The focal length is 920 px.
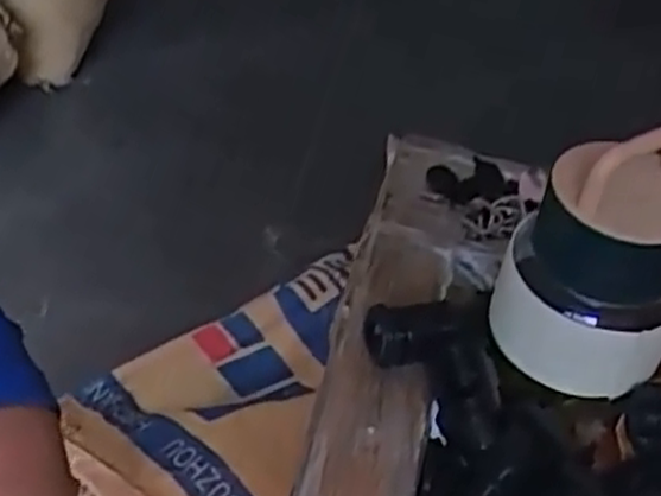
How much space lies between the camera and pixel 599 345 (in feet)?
1.193

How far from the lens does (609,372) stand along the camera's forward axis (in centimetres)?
37.3

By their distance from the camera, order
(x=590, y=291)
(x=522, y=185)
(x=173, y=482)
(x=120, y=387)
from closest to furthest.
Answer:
(x=590, y=291), (x=522, y=185), (x=173, y=482), (x=120, y=387)

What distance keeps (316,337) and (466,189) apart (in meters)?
0.609

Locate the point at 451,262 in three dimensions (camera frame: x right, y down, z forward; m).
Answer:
(0.062, 0.008, 0.465)

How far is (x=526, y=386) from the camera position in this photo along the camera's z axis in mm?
387

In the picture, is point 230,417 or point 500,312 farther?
point 230,417

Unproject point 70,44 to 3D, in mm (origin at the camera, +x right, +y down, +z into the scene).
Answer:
(-578, -453, 2071)

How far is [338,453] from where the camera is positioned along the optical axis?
36.9 cm

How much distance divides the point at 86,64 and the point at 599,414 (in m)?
1.841

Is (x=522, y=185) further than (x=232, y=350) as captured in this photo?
No

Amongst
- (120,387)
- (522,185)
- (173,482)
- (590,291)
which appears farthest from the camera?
(120,387)

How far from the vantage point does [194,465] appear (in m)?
0.914

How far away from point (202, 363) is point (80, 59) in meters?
1.212

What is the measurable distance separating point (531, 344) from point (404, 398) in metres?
0.059

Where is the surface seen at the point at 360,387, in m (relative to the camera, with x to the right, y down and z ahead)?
(0.013, 0.059, 0.390)

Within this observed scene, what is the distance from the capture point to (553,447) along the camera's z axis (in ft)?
1.198

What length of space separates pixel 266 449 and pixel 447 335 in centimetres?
60.5

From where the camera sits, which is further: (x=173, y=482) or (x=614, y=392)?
(x=173, y=482)

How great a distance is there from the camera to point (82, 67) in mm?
2071

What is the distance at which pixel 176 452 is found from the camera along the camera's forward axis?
92.8 cm

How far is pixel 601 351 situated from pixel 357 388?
0.102m

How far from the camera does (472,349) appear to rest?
38.7 cm
